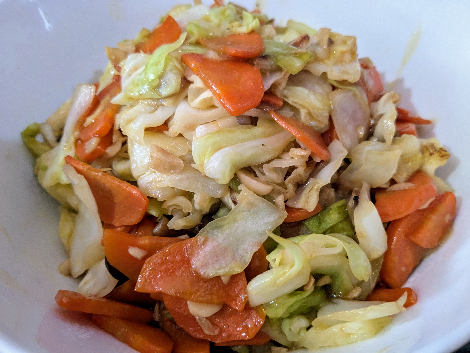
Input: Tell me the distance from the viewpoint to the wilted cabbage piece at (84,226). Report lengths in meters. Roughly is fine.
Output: 0.19 m
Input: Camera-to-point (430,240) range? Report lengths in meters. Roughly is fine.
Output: 0.18 m
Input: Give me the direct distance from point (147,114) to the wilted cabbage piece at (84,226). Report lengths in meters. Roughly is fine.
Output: 0.06 m
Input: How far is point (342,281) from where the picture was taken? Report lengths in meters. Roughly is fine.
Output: 0.17 m
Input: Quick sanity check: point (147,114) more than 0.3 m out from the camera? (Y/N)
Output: N
